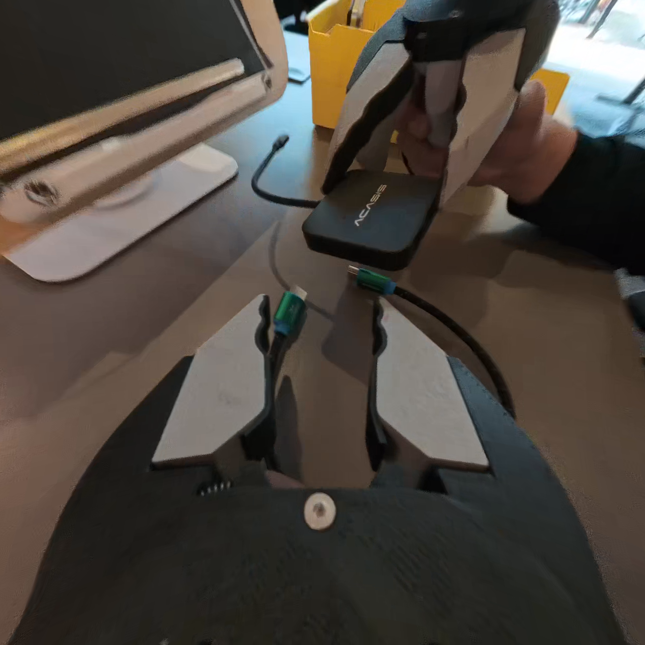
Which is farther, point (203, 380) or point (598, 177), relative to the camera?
point (598, 177)

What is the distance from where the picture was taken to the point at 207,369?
8.7 cm

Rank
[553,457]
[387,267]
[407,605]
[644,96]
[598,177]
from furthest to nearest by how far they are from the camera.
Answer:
1. [644,96]
2. [598,177]
3. [553,457]
4. [387,267]
5. [407,605]

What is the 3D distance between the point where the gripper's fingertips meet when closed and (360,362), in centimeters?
7.1

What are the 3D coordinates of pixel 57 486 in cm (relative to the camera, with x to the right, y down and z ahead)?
(-14.5, 9.0, 14.8)

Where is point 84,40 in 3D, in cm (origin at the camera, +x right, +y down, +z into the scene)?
(-13.1, -15.5, 14.9)

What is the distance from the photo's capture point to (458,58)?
164 mm

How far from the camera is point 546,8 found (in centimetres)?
13.7

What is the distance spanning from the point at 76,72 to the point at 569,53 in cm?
571.9

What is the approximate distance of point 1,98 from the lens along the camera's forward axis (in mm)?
129

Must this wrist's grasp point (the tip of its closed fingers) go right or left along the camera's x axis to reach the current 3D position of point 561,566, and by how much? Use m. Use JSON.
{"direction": "right", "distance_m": 0.042}

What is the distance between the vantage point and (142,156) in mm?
162

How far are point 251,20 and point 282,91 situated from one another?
5.1 centimetres

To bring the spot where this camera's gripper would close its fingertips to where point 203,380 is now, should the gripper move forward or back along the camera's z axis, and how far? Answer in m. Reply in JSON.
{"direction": "back", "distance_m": 0.070}

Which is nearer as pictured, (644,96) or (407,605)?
(407,605)

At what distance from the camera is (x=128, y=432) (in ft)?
0.221

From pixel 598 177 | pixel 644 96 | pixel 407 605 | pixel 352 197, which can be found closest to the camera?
pixel 407 605

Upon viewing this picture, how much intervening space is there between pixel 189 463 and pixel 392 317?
85 mm

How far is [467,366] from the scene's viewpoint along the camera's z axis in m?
0.205

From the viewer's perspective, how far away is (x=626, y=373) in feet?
0.693

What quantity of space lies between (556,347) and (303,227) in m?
0.225

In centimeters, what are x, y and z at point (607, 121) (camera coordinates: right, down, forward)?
(257.2, -181.7, 244.2)

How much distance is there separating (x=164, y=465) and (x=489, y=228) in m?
0.347

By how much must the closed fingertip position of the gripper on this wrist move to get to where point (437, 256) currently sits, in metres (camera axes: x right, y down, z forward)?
(0.114, -0.050, 0.114)

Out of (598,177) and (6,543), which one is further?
(598,177)

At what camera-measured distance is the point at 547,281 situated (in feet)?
0.849

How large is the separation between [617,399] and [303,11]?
2299 millimetres
